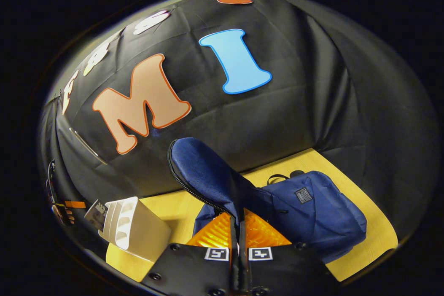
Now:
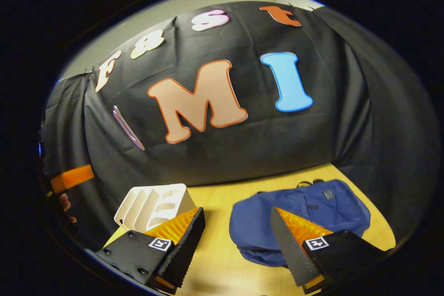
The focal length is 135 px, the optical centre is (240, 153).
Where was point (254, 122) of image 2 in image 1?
[202, 114]
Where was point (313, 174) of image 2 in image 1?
[291, 165]
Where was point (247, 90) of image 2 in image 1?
[185, 79]
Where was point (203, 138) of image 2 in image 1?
[151, 143]
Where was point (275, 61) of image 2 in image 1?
[216, 40]
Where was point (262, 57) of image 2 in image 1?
[200, 40]
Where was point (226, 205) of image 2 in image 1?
[192, 212]
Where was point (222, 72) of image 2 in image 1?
[155, 67]
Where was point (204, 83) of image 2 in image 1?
[138, 84]
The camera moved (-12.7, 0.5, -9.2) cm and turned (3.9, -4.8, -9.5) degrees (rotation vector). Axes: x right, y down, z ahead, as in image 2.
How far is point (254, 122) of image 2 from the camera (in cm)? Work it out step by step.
Match in image 1: (202, 114)
Lens distortion: too large to triangulate
Depth by eye: about 52.5 cm
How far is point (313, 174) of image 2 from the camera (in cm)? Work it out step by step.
Match in image 1: (291, 165)
Lens distortion: too large to triangulate
Depth by eye: about 58.7 cm
